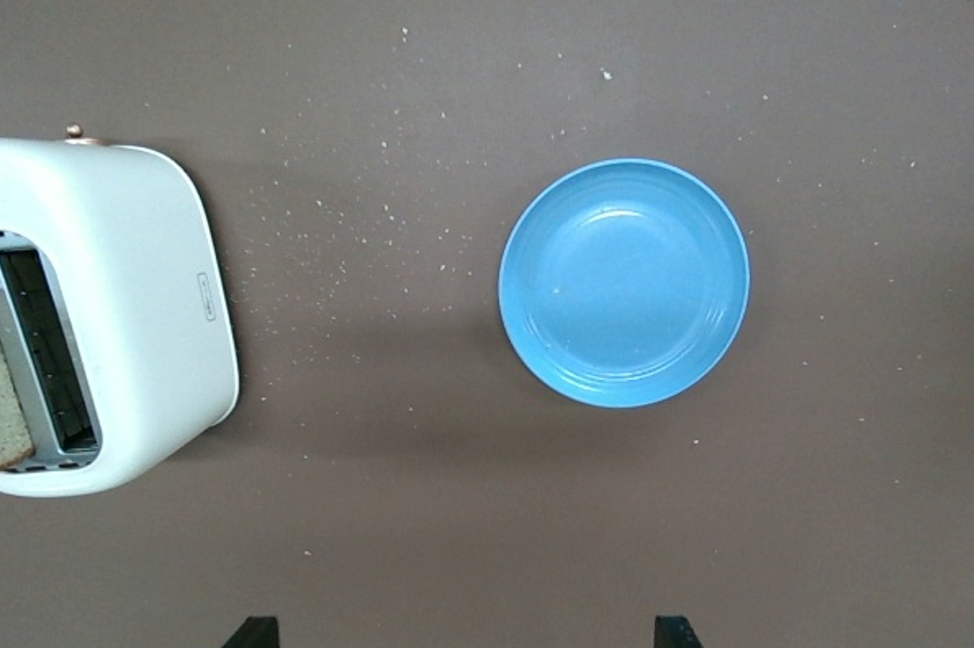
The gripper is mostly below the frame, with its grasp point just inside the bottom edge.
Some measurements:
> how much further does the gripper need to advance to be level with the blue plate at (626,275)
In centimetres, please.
Around 36.3 centimetres
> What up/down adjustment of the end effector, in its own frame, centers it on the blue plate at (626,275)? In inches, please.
4.9 inches up
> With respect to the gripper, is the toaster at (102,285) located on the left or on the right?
Left
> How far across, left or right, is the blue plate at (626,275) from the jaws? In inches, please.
4.1 inches to the right
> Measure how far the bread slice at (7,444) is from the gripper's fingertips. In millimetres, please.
Around 370 millimetres
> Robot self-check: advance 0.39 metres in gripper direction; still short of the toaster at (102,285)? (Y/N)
N
